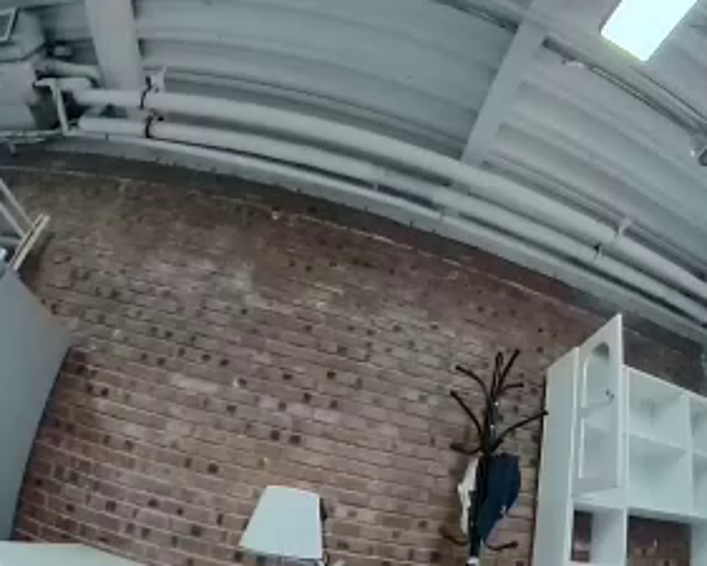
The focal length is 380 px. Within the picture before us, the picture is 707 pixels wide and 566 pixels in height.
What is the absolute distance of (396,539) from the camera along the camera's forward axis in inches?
48.37

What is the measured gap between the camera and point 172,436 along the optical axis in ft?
4.774

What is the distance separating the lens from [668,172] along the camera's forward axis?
5.242ft

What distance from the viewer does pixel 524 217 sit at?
1.811m

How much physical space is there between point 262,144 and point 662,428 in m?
2.314

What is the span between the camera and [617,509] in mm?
1004

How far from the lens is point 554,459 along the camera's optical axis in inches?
48.60

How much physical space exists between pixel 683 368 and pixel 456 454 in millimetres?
1640

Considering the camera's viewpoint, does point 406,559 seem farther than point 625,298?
No

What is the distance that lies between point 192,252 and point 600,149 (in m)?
2.001

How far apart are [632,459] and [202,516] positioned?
5.878ft

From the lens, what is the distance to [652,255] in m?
1.578

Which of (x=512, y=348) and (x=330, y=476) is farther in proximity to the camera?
(x=512, y=348)

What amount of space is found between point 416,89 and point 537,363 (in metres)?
1.473

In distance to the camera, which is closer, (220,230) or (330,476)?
(330,476)

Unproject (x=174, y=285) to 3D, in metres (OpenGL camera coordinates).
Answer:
(-0.803, 0.020, -1.835)

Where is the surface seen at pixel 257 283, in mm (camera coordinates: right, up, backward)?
(-427, 8, -1851)

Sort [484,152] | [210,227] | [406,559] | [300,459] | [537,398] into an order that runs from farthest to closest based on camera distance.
[210,227] → [484,152] → [537,398] → [300,459] → [406,559]

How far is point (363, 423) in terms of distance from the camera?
4.899ft

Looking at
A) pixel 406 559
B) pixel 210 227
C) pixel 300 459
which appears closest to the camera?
pixel 406 559

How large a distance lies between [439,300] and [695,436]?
4.939ft

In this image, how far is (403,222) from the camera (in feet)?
6.933

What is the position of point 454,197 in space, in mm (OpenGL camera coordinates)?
(448, 416, -1836)
